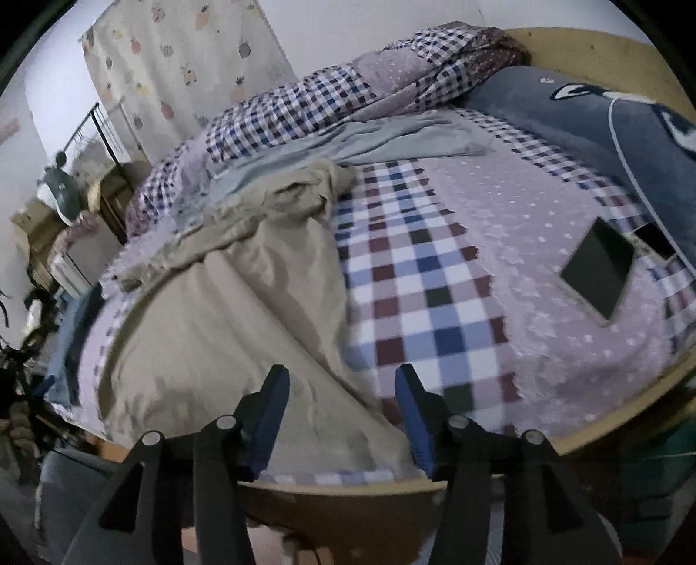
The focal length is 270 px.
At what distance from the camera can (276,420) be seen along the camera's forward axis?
0.09m

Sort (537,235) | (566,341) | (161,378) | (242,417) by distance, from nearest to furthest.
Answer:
(242,417) < (566,341) < (537,235) < (161,378)

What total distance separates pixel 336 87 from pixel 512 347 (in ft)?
3.08

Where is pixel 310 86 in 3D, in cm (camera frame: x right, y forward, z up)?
(-11.9, 72.5, 77.2)

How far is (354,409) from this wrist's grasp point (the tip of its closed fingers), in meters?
0.09

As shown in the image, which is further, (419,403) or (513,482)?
(419,403)

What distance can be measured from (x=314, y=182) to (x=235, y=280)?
25.3 cm

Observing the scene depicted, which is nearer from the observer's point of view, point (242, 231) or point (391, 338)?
point (391, 338)

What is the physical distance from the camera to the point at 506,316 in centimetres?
20.3

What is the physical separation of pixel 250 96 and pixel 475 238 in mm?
1430

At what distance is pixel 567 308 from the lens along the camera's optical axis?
185mm

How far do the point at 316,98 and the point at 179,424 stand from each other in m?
0.97

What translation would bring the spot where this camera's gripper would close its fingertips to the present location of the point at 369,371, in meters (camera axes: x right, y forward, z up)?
(0.021, 0.088, -0.022)

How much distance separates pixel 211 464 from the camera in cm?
5.5

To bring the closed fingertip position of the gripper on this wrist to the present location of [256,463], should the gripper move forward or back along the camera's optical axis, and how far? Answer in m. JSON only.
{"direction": "back", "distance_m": 0.064}

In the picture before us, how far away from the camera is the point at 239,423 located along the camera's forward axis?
2.88 inches

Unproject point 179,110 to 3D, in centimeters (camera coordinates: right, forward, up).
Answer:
(-95.1, 102.7, 110.5)

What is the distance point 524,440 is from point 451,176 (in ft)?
1.50

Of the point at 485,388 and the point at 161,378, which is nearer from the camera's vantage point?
the point at 485,388

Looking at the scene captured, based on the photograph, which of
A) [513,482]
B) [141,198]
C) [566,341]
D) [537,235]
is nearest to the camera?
[513,482]

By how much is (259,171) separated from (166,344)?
52.8 centimetres

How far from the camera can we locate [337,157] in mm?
575

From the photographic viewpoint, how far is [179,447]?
62 mm

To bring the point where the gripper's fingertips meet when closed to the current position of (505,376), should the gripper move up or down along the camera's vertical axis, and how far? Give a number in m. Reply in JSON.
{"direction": "down", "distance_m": 0.023}

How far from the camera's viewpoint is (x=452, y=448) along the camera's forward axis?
0.216 ft

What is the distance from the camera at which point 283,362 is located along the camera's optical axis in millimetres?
250

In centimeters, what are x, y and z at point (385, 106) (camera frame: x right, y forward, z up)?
(14.3, 72.3, 66.0)
